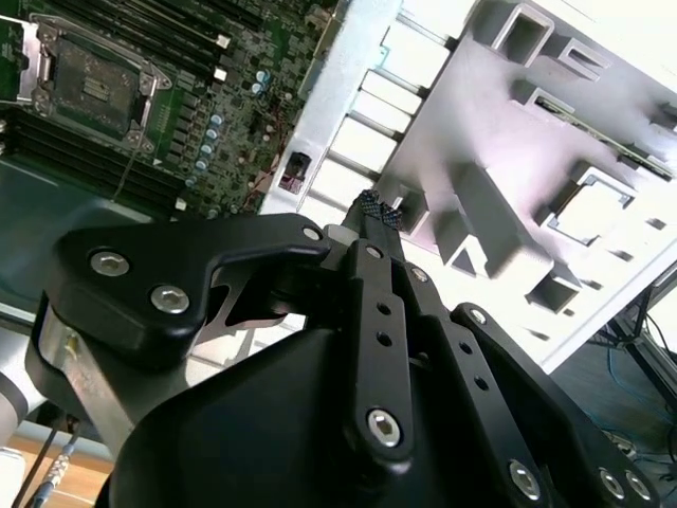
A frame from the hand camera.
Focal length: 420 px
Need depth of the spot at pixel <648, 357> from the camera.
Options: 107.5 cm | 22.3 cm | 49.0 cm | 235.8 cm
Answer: 107.5 cm
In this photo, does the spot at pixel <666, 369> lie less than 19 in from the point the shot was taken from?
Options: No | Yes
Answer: No
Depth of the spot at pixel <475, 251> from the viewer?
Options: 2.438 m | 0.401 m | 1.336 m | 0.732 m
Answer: 0.401 m
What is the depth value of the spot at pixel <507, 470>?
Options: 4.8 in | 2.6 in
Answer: 2.6 in
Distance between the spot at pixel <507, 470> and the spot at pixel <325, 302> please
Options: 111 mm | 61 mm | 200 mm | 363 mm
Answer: 61 mm
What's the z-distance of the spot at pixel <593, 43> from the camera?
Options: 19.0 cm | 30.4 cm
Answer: 30.4 cm
